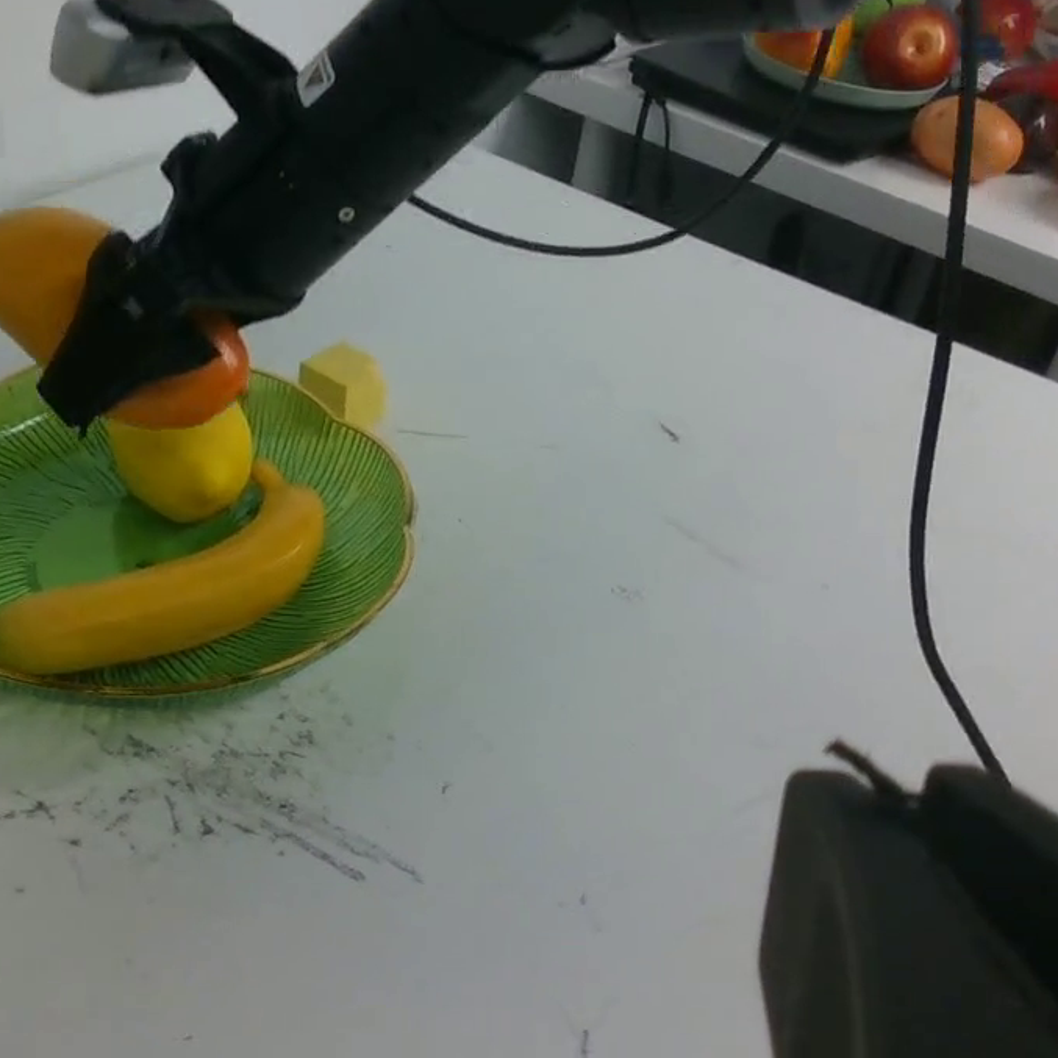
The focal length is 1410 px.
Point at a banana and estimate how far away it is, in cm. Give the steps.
Location: (158, 610)
Endpoints: (24, 673), (321, 505)
Size in the image = √((321 − 24)² + (673 − 505)²) = 341 px
Real size ≈ 15.2 cm
Depth = focal length × real size ÷ size in the image = 1410 × 15.2 ÷ 341 = 62.9 cm
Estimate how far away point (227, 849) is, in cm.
53.9
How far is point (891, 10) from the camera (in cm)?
122.0
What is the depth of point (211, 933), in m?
0.51
